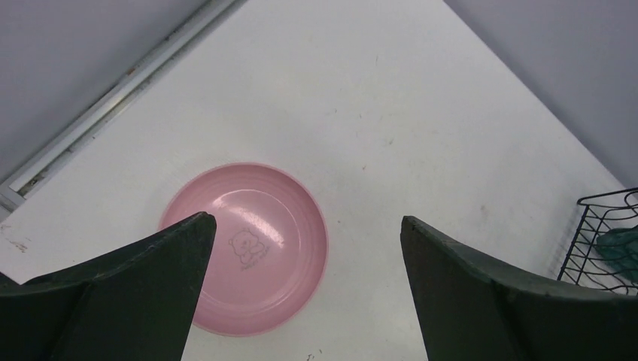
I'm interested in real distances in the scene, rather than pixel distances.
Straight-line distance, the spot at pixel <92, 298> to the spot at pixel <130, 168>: 0.35 m.
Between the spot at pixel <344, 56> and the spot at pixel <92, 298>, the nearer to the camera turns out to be the spot at pixel <92, 298>.
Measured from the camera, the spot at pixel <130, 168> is 0.38 m away.
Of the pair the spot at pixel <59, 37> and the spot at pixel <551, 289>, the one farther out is the spot at pixel <59, 37>.
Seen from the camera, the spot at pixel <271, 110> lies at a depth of 0.44 m.
